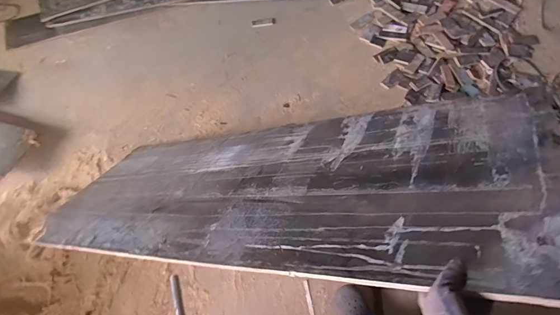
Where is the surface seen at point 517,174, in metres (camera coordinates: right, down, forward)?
(0.435, 0.032, 0.604)

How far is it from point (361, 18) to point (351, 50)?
0.841 feet

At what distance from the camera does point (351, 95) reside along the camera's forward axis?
2.034 metres

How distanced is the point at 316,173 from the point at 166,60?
1710mm

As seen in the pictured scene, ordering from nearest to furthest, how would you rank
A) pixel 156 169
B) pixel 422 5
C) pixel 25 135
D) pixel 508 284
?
1. pixel 508 284
2. pixel 156 169
3. pixel 25 135
4. pixel 422 5

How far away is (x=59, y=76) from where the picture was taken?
6.777 ft

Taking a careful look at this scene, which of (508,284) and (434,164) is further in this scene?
(434,164)

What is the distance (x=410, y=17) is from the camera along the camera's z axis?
7.147 ft

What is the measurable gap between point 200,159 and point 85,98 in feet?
3.907

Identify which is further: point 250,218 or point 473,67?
point 473,67

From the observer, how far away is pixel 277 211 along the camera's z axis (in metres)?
0.786

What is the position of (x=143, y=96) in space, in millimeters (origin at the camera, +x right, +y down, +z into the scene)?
(-807, -357, 1962)

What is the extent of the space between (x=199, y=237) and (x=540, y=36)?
102.63 inches

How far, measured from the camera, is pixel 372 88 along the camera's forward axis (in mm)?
2000

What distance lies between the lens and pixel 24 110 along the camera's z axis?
192.7cm

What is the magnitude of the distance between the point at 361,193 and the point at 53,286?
147.3cm

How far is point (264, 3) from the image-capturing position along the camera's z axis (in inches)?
87.75

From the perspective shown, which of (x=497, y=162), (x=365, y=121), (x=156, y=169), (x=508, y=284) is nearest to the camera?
(x=508, y=284)

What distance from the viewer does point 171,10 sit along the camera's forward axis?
7.494ft

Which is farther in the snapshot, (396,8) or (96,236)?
(396,8)

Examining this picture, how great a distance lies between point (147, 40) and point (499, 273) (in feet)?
7.634

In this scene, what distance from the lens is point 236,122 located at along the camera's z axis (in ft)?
5.925

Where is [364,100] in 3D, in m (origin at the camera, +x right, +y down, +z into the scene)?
(0.504, -0.339, 1.994)
